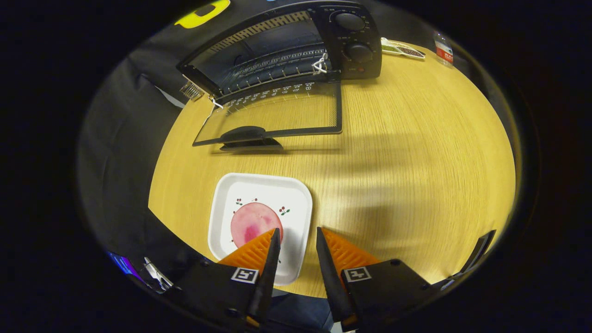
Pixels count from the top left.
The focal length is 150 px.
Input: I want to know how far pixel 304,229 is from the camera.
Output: That's 15.8 cm.
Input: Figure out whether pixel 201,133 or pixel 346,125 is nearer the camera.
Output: Pixel 346,125.
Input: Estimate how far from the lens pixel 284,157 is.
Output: Roughly 20.2 cm from the viewpoint.
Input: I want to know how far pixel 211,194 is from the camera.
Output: The depth is 22.8 cm.
